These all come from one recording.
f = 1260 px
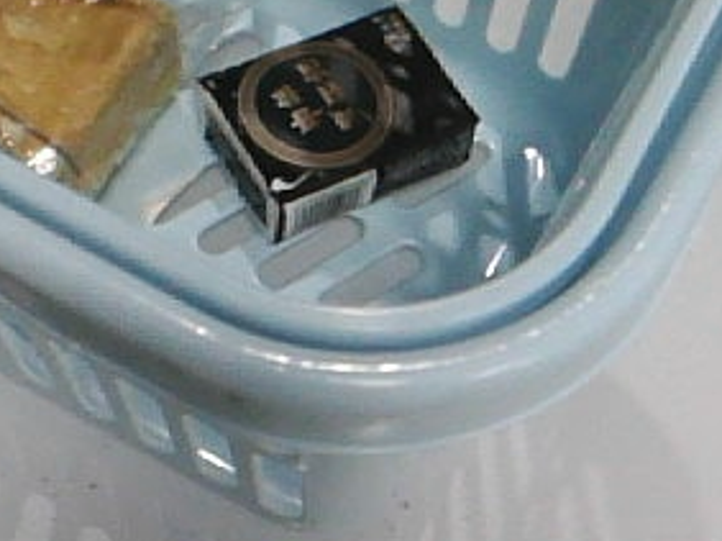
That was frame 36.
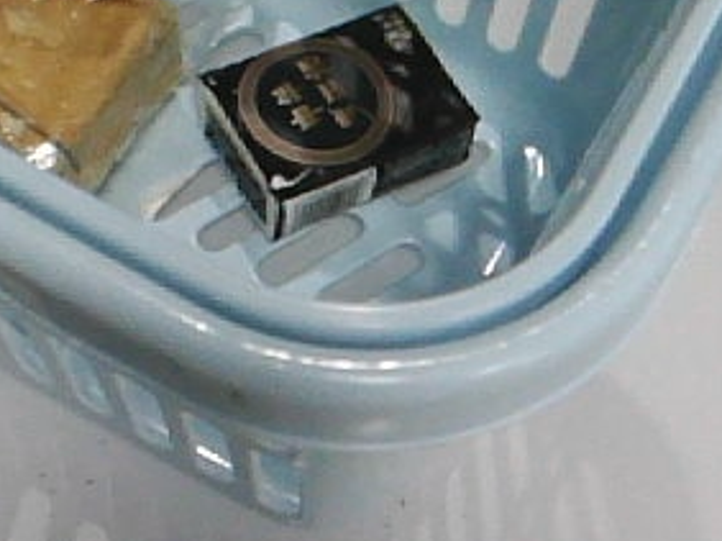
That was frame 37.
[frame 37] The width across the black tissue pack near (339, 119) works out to 8 cm.
